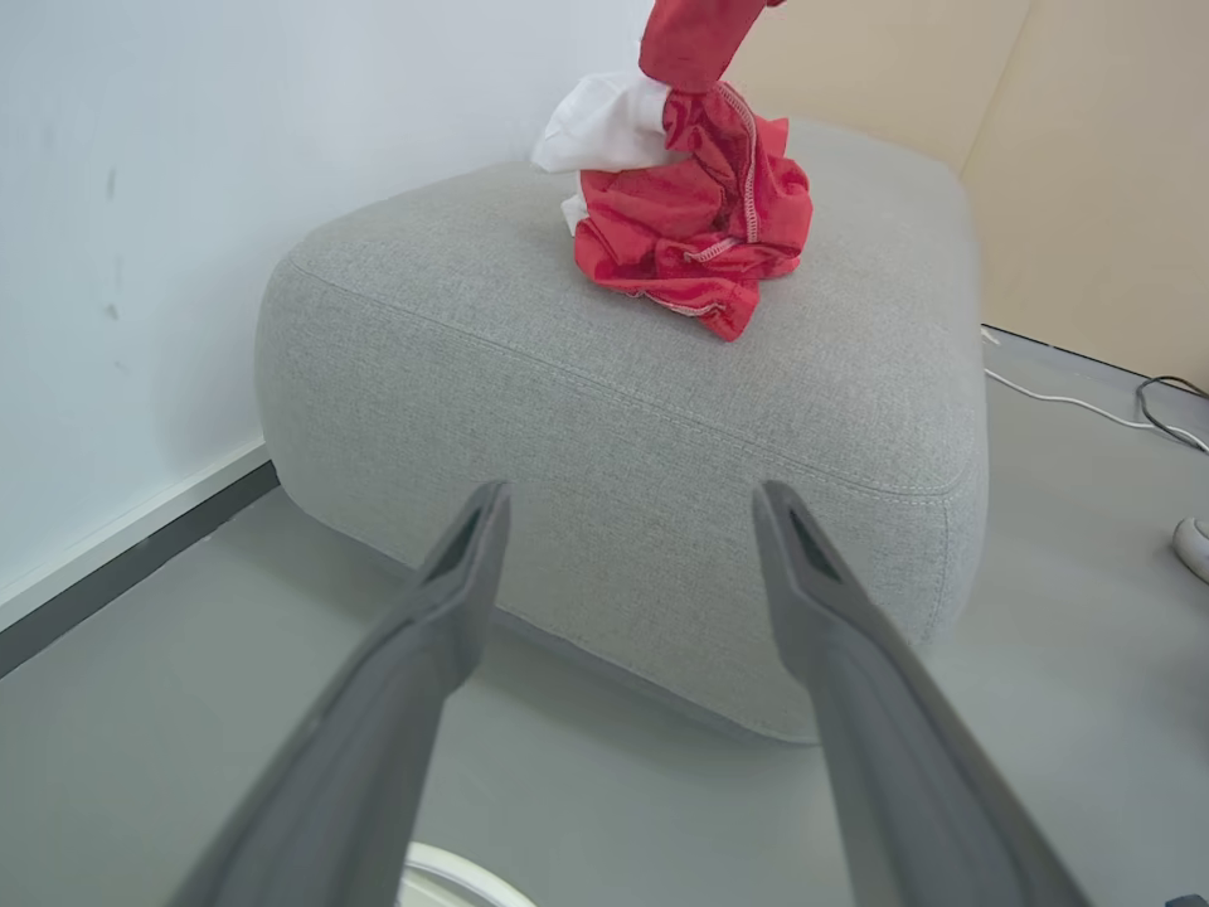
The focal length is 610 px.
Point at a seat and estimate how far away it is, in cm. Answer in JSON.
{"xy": [639, 415], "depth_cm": 38.3}
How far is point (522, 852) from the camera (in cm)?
47.1
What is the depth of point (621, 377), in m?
0.388
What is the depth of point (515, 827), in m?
0.483
